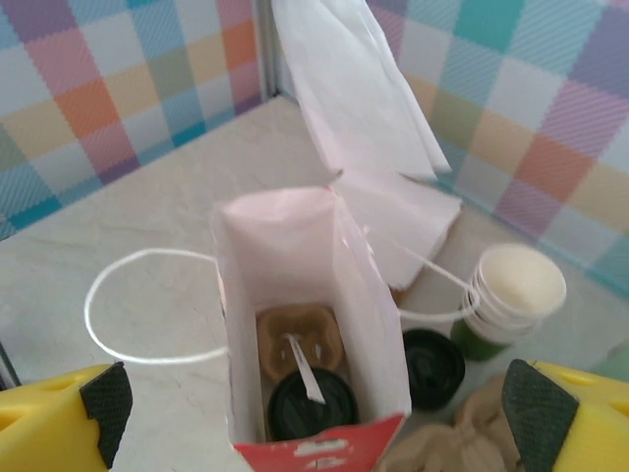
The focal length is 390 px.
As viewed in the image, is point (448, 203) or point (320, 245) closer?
point (320, 245)

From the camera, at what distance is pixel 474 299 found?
0.430 metres

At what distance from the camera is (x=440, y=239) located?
1.933 ft

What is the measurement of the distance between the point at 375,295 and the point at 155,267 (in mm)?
430

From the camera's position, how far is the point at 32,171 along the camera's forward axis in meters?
0.690

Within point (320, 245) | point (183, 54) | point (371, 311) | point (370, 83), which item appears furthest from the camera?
point (183, 54)

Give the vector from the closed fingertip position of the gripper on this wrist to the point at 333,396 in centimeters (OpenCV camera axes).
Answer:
(2.2, 12.2, 28.6)

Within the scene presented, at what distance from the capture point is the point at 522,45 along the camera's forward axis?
52.3 cm

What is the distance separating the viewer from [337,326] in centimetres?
51.4

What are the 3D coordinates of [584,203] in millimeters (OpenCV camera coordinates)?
(414, -52, 577)

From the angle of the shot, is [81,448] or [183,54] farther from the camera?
[183,54]

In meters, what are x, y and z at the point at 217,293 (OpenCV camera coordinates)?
(-0.142, 0.086, 0.594)

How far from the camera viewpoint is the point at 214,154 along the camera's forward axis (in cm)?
79.9

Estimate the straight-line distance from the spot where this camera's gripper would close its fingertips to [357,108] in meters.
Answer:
0.236

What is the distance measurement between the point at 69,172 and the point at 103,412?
0.796m

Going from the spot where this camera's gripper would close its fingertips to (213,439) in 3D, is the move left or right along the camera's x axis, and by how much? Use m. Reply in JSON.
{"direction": "left", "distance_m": 0.119}

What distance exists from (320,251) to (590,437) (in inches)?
14.63

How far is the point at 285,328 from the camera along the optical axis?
53.1 centimetres

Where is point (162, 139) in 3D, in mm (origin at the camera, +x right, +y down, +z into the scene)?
(-325, -217, 849)

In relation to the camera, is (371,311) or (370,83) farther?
(371,311)

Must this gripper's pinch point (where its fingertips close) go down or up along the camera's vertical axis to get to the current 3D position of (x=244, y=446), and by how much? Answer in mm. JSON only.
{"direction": "down", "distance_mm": 92}

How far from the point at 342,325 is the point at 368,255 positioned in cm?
19.0

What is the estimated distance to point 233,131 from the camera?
0.849m

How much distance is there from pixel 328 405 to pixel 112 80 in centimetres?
67.1

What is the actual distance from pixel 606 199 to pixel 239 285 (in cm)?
53.4

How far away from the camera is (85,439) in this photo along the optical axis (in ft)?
0.253

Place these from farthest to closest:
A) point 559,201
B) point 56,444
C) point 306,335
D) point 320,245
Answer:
point 559,201 → point 306,335 → point 320,245 → point 56,444
